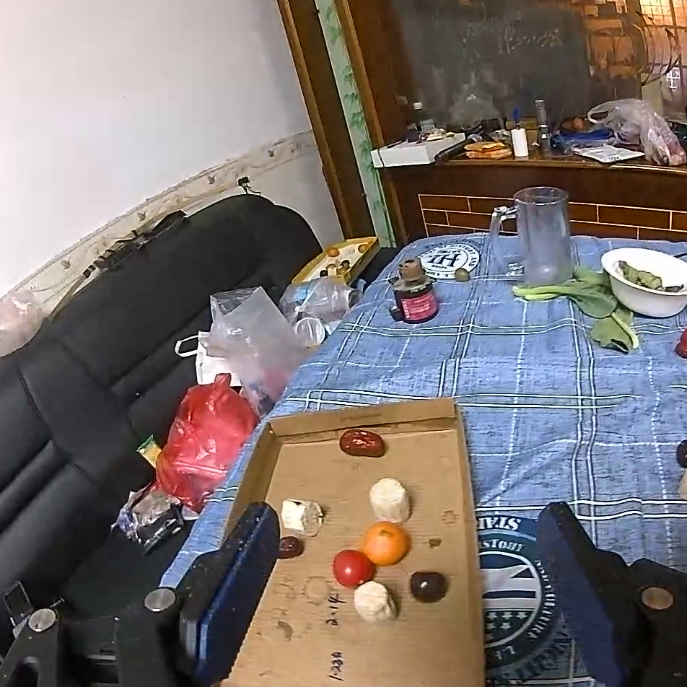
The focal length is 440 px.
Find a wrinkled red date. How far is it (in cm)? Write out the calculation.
Pixel: (360, 443)
Opposite edges: (339, 441), (384, 444)
Size in pixels = sqrt((384 - 339)^2 + (444 - 441)^2) = 45 px
True size ≈ 4.6 cm
Depth = focal length * true size / size in pixels = 440 * 4.6 / 45 = 45.0 cm
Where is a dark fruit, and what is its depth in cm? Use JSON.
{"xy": [429, 586], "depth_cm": 30.6}
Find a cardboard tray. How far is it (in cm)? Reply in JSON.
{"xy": [312, 661], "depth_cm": 28.1}
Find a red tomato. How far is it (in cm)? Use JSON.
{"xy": [352, 566], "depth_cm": 31.7}
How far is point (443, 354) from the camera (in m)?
0.56
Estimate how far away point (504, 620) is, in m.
0.29
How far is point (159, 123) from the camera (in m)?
1.10
